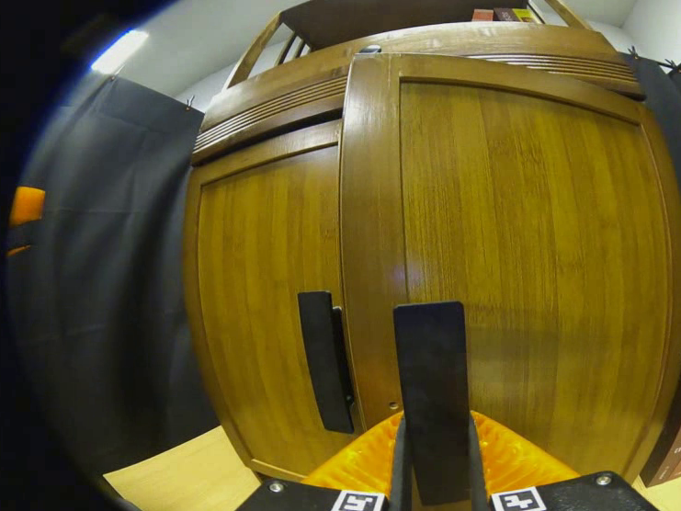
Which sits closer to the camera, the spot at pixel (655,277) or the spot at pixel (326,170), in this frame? the spot at pixel (655,277)
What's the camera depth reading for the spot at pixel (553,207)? 15 cm
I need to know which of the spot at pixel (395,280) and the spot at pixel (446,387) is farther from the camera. the spot at pixel (395,280)
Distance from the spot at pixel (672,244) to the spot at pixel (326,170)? 32 cm
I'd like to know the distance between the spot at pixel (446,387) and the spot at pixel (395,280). 7 cm
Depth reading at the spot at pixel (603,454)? 12 cm
